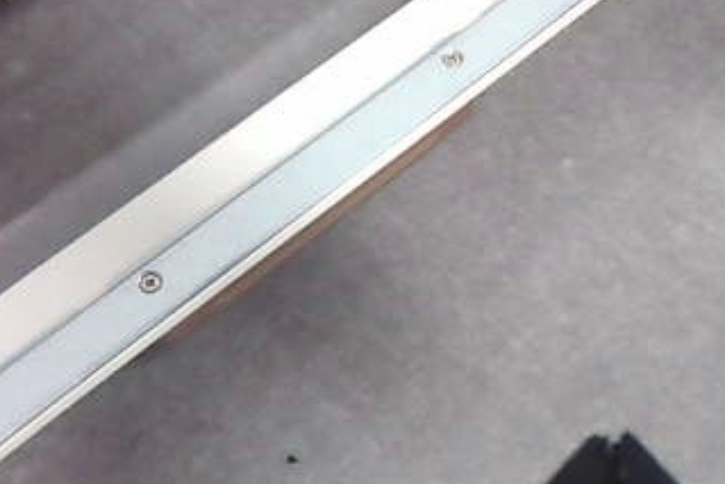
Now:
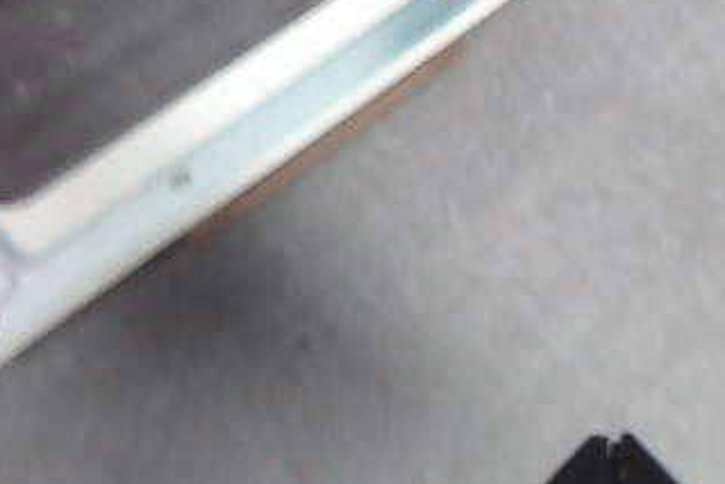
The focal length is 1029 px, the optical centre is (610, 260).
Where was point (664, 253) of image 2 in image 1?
[696, 345]
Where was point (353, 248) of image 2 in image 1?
[348, 343]
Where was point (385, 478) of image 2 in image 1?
out of view
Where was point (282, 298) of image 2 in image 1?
[268, 403]
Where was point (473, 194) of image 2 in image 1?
[483, 277]
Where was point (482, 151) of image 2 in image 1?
[493, 226]
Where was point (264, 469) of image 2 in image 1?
out of view
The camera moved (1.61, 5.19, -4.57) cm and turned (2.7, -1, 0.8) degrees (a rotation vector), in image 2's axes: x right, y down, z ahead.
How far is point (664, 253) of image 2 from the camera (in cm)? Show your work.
Same point in image 1: (696, 345)
Lens distortion: small
Corrected for the turn = (696, 345) rotated by (-2.7, 1, -0.8) degrees = (716, 393)
Disparity in y = 393 − 253 = 140 px
Pixels from centre = 393 − 260 = 133 px
Depth = (focal length × move down − pixels from centre × move ahead) ÷ disparity = (1029 × 5.19 − 133 × (-4.57)) ÷ 140 = (5340.51 − (-607.81)) ÷ 140 = 5948.32 ÷ 140 = 42.5 cm
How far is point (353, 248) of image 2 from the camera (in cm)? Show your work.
Same point in image 1: (348, 343)
Lens distortion: small
Corrected for the turn = (348, 343) rotated by (-2.7, 1, -0.8) degrees = (367, 395)
Disparity in y = 395 − 248 = 147 px
Pixels from centre = 395 − 260 = 135 px
Depth = (focal length × move down − pixels from centre × move ahead) ÷ disparity = (1029 × 5.19 − 135 × (-4.57)) ÷ 147 = (5340.51 − (-616.95)) ÷ 147 = 5957.46 ÷ 147 = 40.5 cm
